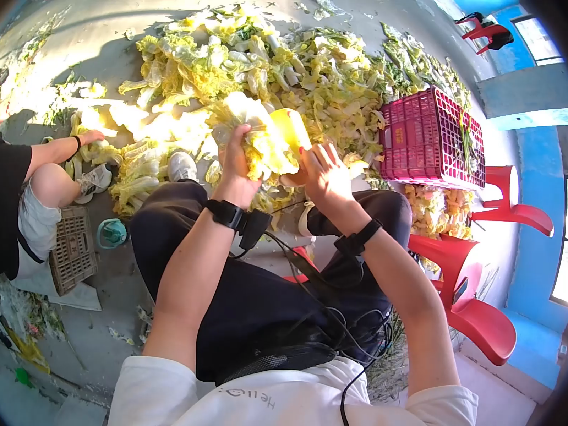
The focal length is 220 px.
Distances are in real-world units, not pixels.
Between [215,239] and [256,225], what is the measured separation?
7.0 centimetres

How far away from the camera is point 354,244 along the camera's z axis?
37.5 centimetres

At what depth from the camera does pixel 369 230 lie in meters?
0.353

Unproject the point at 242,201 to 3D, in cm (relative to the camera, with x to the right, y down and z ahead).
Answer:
(-6.8, -1.9, 35.2)

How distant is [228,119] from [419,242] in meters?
1.051

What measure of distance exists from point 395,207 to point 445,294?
2.354 feet

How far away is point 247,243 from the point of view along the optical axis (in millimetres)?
357

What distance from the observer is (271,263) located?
0.955m

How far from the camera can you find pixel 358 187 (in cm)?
104.0

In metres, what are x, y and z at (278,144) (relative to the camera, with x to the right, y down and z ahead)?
(-0.008, -0.117, 0.361)

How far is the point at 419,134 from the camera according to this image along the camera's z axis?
2.497 ft

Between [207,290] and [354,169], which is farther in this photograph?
[354,169]

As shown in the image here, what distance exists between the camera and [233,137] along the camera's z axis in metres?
0.350

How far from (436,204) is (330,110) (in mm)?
823

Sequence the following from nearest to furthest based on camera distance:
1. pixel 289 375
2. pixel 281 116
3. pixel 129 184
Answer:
pixel 289 375, pixel 281 116, pixel 129 184

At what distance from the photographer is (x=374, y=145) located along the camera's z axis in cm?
98.2

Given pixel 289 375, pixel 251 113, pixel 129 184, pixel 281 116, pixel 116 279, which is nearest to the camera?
pixel 289 375

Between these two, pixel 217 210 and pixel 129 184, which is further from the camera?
pixel 129 184

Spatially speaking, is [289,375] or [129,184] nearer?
[289,375]

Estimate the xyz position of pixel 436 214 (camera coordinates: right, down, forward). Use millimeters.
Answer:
(936, 5, 1096)

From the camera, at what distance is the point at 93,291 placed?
775mm

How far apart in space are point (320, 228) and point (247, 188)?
52.7 centimetres

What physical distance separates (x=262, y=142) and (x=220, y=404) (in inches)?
14.60
